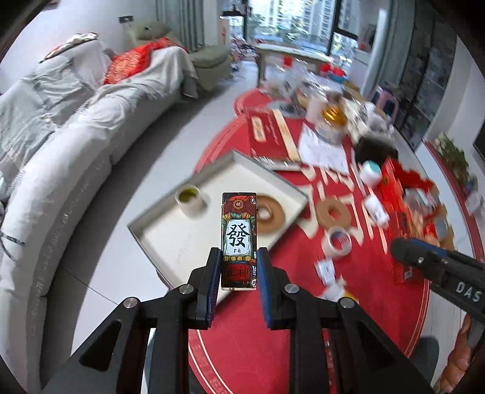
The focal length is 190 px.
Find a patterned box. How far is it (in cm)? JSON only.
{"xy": [239, 239], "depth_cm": 11.9}
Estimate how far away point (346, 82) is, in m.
0.768
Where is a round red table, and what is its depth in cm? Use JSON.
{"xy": [248, 348], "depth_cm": 22.3}
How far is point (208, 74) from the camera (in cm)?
143.1
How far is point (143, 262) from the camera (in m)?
0.716
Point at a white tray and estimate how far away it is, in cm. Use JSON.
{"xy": [182, 242], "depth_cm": 31.8}
